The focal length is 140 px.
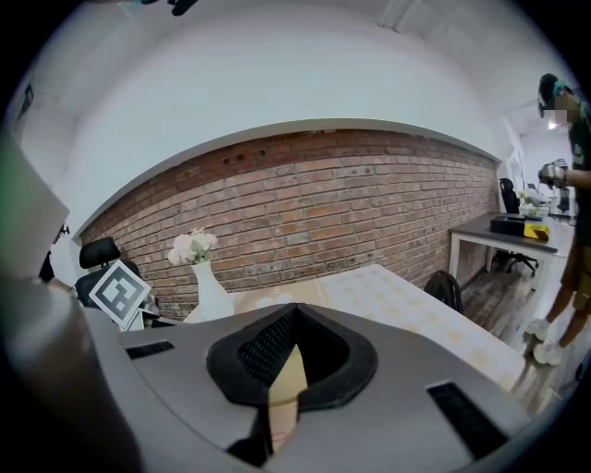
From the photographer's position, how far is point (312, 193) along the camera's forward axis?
679 millimetres

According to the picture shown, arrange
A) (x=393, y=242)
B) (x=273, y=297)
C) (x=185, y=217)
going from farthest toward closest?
1. (x=393, y=242)
2. (x=185, y=217)
3. (x=273, y=297)

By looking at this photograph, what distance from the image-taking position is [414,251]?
29.35 inches

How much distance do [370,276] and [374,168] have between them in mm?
580

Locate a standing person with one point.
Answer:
(577,186)

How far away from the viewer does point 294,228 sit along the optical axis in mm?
696

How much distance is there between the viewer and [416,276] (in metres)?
0.770

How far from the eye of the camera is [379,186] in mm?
687

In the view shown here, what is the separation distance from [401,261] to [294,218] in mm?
719

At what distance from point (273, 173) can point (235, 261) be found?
50.3 centimetres

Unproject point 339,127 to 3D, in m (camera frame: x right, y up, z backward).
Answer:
(0.220, 0.538, -0.588)

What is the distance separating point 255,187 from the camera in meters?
0.664

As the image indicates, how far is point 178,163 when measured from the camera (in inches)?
22.17

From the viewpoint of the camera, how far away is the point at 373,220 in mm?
709

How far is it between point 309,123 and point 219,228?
26.71 inches

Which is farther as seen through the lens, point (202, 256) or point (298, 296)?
point (298, 296)

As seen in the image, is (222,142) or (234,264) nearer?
(222,142)

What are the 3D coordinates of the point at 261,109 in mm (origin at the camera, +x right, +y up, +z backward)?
(-149, 548, -482)
